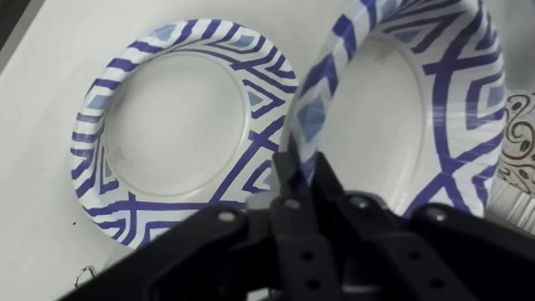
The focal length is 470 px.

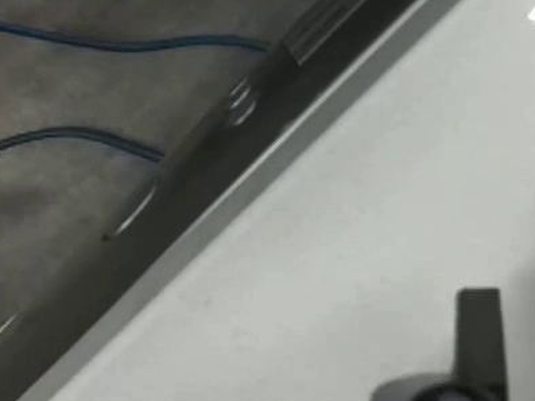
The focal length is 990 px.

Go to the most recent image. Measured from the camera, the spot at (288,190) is 19.0 cm away.
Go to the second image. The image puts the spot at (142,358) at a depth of 19.7 cm.
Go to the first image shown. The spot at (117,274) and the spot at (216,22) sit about 18.4 cm from each other.
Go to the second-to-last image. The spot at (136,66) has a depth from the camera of 24.5 cm.
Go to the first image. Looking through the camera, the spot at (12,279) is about 29.1 cm away.
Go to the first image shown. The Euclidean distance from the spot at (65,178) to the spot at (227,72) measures 12.3 cm.
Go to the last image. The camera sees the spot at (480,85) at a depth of 18.4 cm.
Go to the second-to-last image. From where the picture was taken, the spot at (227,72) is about 29.9 cm away.
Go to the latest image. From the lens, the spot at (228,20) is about 100.4 cm away.
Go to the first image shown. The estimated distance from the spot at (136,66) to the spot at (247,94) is 8.8 cm.
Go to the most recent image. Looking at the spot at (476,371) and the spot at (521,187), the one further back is the spot at (521,187).
